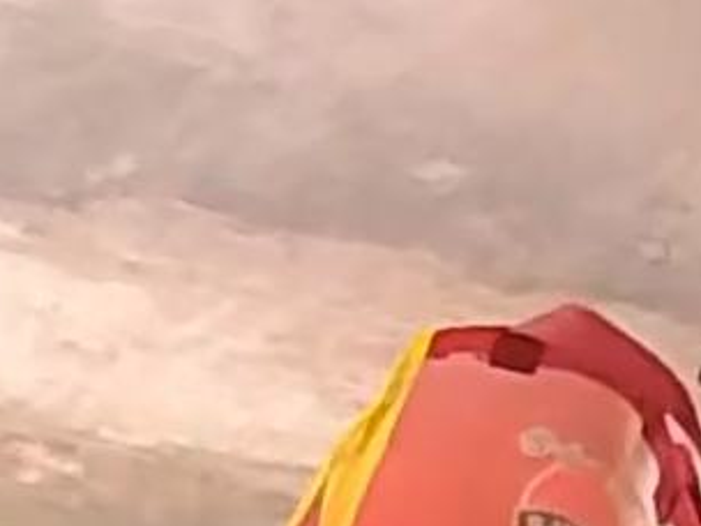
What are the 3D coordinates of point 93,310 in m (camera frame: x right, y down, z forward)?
(-0.199, 0.037, 1.310)

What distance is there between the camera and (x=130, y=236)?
4.602ft

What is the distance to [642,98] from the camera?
61.92 inches

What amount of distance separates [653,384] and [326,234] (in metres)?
0.609

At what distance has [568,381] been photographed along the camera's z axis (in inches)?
35.07

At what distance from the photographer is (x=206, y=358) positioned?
1.260 meters

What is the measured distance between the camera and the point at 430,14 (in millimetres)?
1604

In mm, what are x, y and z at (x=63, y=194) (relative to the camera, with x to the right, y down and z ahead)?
(-244, -58, 1433)

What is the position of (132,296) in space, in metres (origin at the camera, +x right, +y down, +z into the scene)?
(-0.172, 0.026, 1.334)

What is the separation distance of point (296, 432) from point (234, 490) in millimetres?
99

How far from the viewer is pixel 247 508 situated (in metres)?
1.150

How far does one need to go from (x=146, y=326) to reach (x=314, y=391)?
13.8cm

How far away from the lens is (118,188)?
1445 millimetres

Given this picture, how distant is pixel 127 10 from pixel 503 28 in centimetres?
35.8

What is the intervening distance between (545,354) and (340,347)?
1.627 feet

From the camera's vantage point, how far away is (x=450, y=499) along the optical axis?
0.930 metres

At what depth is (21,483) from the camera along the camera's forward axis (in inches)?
45.21
